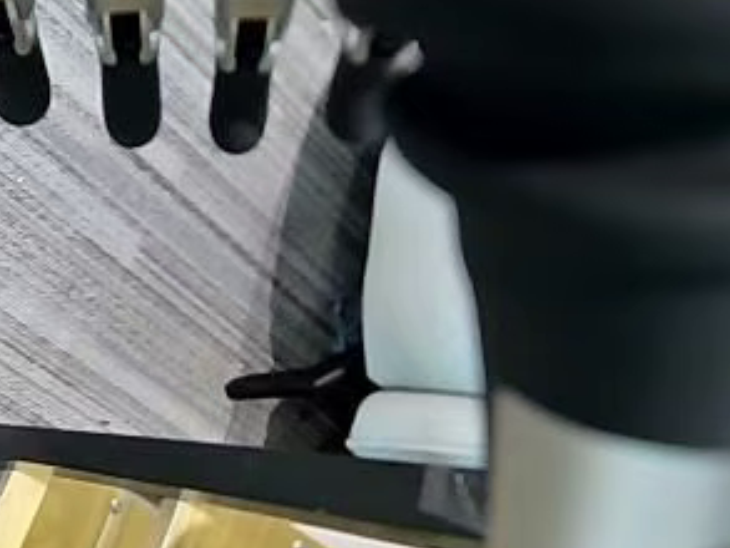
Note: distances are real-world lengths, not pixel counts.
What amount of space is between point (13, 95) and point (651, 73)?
15.6cm

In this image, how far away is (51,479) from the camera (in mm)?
509

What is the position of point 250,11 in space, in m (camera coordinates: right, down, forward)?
(-0.021, -0.048, 0.141)

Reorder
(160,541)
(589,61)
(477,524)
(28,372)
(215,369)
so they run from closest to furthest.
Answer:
1. (589,61)
2. (477,524)
3. (160,541)
4. (28,372)
5. (215,369)

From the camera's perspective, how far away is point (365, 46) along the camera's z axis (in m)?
0.13

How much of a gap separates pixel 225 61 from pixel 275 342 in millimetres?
684

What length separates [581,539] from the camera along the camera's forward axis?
0.06 metres

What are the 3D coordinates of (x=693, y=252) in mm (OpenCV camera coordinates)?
(19, -1, 49)

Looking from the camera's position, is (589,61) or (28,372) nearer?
(589,61)

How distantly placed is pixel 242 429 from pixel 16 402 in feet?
0.82

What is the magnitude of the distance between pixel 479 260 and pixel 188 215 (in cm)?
71.8

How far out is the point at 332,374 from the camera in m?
0.76

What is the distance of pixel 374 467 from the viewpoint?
0.29m

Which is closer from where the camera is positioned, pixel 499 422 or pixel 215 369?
pixel 499 422

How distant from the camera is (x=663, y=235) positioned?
4.9 centimetres

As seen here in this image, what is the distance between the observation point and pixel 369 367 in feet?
2.34

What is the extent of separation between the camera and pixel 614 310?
0.05 meters

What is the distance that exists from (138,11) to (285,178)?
714 mm

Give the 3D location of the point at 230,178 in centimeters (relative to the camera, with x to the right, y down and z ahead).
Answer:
(-13.9, -10.0, 79.7)

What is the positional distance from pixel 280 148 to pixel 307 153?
0.04 meters

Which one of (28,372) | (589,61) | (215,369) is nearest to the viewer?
(589,61)

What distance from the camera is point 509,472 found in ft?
0.21

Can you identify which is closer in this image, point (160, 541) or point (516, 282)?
point (516, 282)
